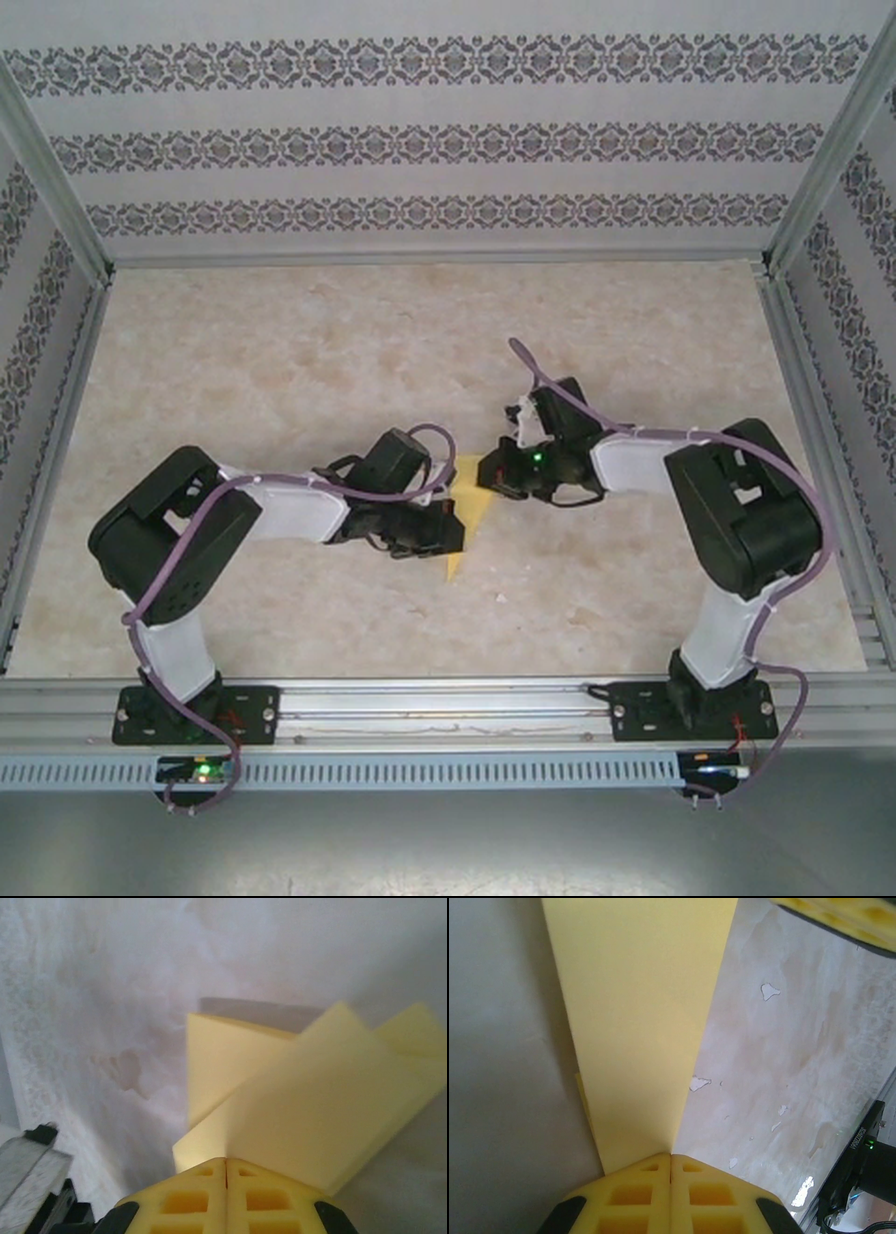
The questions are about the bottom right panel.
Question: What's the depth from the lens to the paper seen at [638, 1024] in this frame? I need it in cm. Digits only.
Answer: 6.9

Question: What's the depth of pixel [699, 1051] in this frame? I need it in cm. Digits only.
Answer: 9.4

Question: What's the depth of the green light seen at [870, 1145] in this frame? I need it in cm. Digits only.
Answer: 32.0

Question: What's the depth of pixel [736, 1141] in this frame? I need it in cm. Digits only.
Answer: 12.7

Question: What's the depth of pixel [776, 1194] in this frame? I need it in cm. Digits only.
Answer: 18.2

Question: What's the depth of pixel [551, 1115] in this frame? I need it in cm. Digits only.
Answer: 6.3

